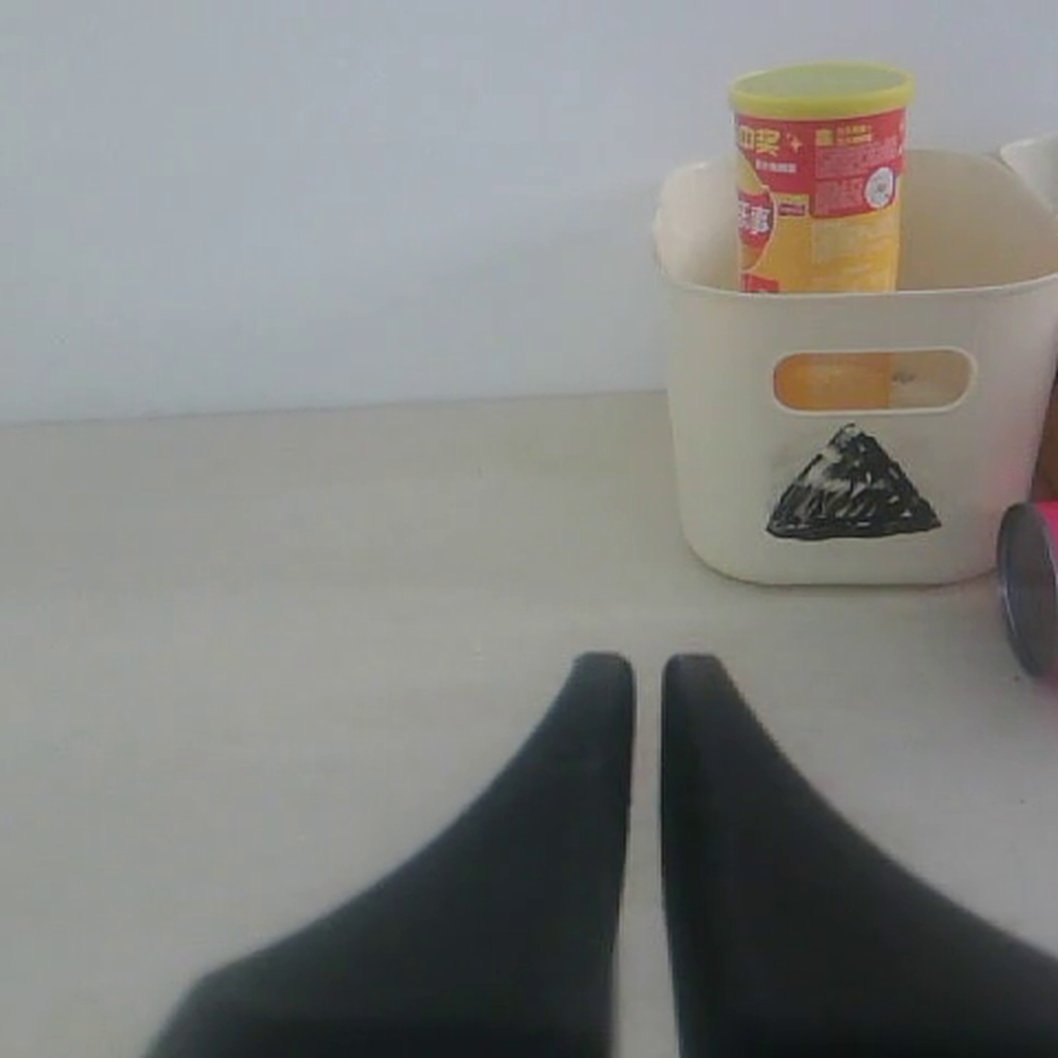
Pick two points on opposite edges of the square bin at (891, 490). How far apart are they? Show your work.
Real size ~ 15.9 cm
Edges: (668, 381), (1055, 359)
Size in the image = sqrt((1055 - 668)**2 + (381 - 359)**2) = 388 px
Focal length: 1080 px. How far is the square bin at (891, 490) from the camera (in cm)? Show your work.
Distance from the camera = focal length * real size / size in the image = 1080 * 15.9 / 388 = 44.3 cm
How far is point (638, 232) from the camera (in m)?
0.646
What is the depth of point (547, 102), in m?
0.605
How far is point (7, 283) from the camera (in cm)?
64.3
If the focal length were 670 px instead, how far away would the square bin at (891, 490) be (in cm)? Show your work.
Distance from the camera = focal length * real size / size in the image = 670 * 15.9 / 388 = 27.5 cm
